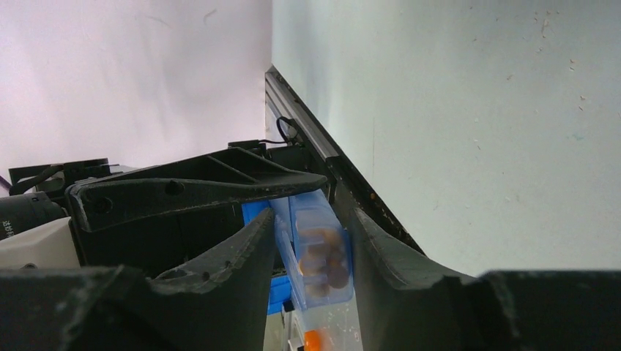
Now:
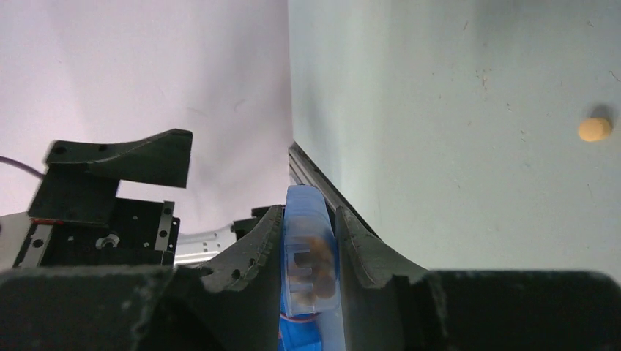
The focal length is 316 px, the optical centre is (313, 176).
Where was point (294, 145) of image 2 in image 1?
[272, 69]
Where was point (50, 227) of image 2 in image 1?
moved
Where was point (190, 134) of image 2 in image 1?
moved
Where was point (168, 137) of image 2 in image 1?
moved
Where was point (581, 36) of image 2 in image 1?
out of view
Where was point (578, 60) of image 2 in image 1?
out of view
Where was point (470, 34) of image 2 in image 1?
out of view
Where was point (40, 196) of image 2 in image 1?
moved
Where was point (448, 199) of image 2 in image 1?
[461, 160]
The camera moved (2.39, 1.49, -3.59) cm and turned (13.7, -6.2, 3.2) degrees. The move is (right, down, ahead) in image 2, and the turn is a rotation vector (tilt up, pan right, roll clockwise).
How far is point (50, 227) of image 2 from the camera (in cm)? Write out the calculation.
Same point in image 1: it moved, so can't triangulate
Estimated depth: about 22.6 cm
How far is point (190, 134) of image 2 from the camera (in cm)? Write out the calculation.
Same point in image 1: it moved, so can't triangulate
Estimated depth: about 21.2 cm
